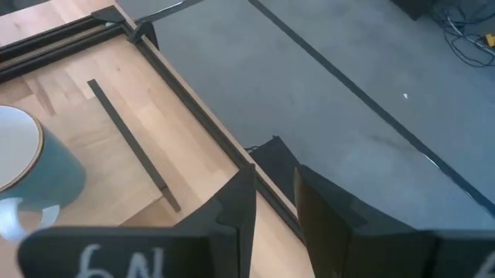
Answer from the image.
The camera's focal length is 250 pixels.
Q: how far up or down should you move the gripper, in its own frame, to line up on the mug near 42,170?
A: Move the gripper 0.056 m down.
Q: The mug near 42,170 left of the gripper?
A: Yes
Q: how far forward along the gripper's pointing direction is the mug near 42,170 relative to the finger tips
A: That'd be 0.118 m.
